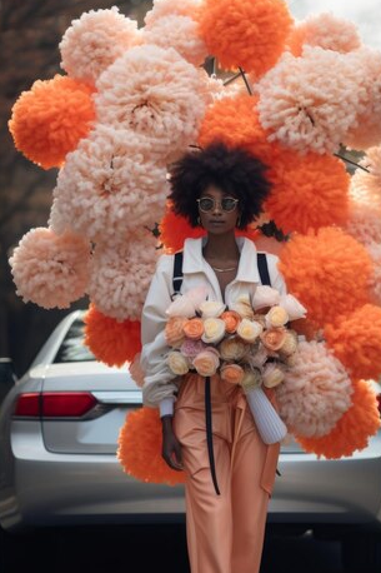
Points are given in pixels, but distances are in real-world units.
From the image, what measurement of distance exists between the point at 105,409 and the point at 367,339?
2659 mm

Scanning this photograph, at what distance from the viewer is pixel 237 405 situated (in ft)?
19.7

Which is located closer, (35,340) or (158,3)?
(158,3)

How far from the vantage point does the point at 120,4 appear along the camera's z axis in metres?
22.4

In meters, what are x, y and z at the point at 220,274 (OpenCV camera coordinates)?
(0.12, -0.05, 6.09)

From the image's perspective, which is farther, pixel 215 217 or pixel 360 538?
pixel 360 538

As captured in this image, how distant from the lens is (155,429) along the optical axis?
246 inches

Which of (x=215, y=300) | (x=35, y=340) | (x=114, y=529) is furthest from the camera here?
(x=35, y=340)

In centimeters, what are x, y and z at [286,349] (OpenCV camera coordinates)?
(36, 23, 586)

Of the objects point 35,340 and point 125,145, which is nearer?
point 125,145

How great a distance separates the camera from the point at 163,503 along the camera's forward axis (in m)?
8.14

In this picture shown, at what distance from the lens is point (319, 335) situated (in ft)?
19.9

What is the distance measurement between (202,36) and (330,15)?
531 mm

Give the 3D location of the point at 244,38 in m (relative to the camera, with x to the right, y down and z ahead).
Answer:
(0.21, -0.96, 6.13)

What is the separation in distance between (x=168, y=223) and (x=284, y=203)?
0.54 metres

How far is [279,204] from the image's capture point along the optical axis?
19.9ft

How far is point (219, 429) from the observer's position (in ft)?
19.7

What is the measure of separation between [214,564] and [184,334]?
0.88 metres

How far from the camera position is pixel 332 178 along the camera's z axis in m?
6.08

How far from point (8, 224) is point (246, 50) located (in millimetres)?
26079

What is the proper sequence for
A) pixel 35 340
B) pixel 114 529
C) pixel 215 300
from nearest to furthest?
1. pixel 215 300
2. pixel 114 529
3. pixel 35 340

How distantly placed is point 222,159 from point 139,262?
54cm

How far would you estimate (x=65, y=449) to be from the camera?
824cm
